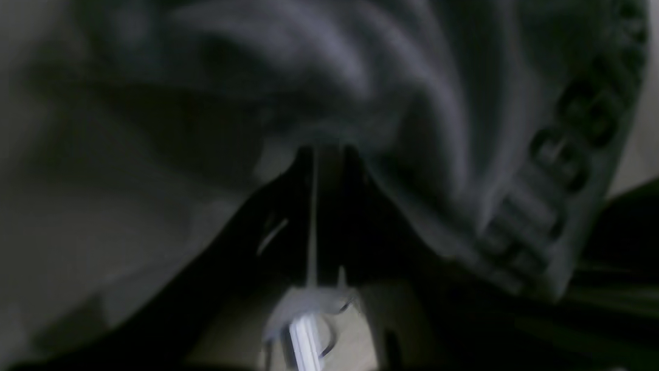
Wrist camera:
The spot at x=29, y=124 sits 11.0 centimeters from the camera.
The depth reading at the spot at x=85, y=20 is 11.8 centimeters.
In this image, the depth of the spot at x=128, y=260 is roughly 11.9 centimeters.
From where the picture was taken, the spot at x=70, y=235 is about 11.3 centimeters away.
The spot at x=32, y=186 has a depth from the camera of 11.0 centimeters.
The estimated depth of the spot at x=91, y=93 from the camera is 11.8 centimeters.
